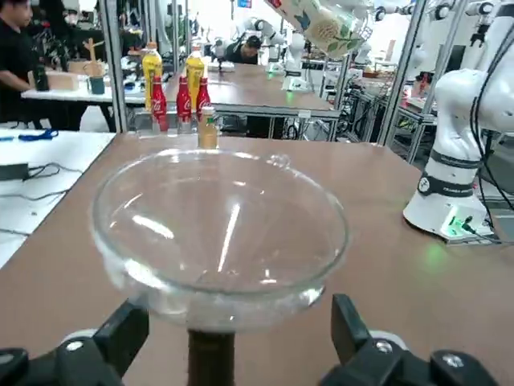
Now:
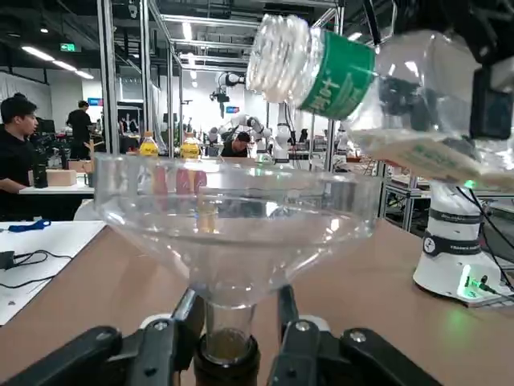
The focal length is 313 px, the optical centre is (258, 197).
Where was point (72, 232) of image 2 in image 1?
[80, 145]
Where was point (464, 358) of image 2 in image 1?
[430, 288]
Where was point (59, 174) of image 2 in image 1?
[59, 77]
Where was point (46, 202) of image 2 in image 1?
[51, 106]
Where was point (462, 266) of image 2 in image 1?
[450, 207]
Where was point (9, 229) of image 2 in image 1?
[19, 138]
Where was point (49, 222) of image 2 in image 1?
[56, 132]
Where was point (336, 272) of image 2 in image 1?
hidden
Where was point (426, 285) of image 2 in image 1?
[414, 221]
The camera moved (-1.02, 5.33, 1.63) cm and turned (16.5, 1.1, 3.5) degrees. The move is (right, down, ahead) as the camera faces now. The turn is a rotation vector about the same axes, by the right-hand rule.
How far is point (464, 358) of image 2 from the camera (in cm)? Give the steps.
In image 1: (430, 288)
Lens distortion: small
Corrected for the turn = (430, 288) rotated by (-16.5, -1.1, -3.5) degrees = (453, 383)
Disparity in y = 383 - 358 = 25 px
Pixels from centre = 383 - 197 = 186 px
Depth = (focal length · move down - pixels from centre · move ahead) / disparity = (313 · 5.33 - 186 · 1.63) / 25 = (1668.29 - 303.18) / 25 = 1365.11 / 25 = 54.6 cm
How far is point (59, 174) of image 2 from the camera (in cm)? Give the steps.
In image 1: (59, 77)
Lens distortion: small
Corrected for the turn = (59, 77) rotated by (-16.5, -1.1, -3.5) degrees = (59, 183)
Disparity in y = 183 - 174 = 9 px, too small to triangulate
Depth by eye ≈ 193.1 cm
